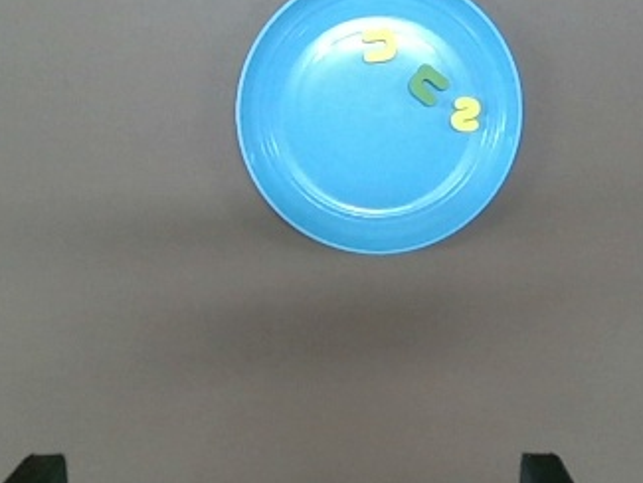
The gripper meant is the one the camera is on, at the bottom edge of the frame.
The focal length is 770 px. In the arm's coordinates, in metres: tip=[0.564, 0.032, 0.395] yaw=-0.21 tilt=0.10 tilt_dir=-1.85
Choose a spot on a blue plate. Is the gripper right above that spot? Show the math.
Blue plate: at (335, 157)
Going straight down, the gripper lands at: (333, 163)
Gap right in the picture ≈ 0.002 m
Gap up in the picture ≈ 0.005 m
Picture right, in the arm's axes = (cos(yaw), sin(yaw)) = (cos(-0.21), sin(-0.21)) = (0.978, -0.208)
Picture up, in the arm's axes = (-sin(yaw), cos(yaw)) = (0.208, 0.978)
Move = gap right × picture right + gap up × picture up = 0.002 × (0.978, -0.208) + 0.005 × (0.208, 0.978) = (0.003, 0.004) m
New position = tip + move = (0.564, 0.032) + (0.003, 0.004) = (0.567, 0.036) m
Distance to move = √(0.003² + 0.004²) = 0.005 m
Lined up (within 0.02 m)? 0.005 < 0.02, so yes
